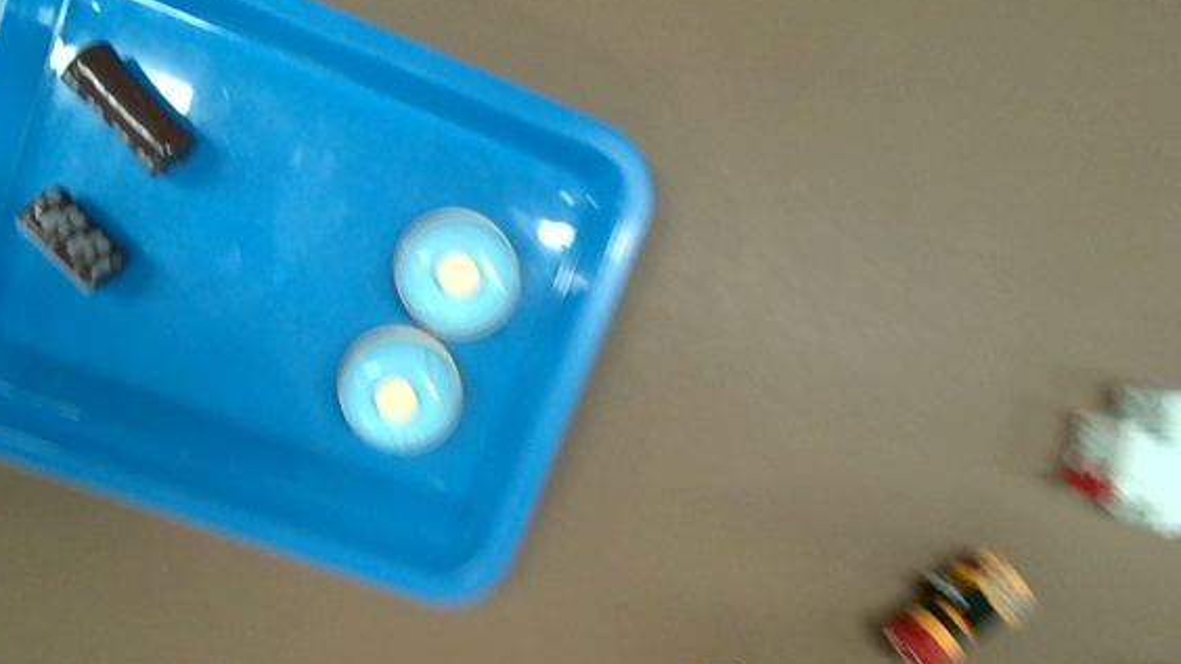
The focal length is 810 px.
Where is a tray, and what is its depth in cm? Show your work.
Position in the image: (172, 388)
Opposite edges: (149, 506), (348, 15)
Size in pixels = √((348 - 149)² + (506 - 15)²) = 530 px
Physical size ≈ 26.5 cm
Depth = focal length × physical size / size in pixels = 810 × 26.5 / 530 = 40.5 cm
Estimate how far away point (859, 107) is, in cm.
44.1
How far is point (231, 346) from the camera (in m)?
0.434
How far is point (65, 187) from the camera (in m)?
0.415
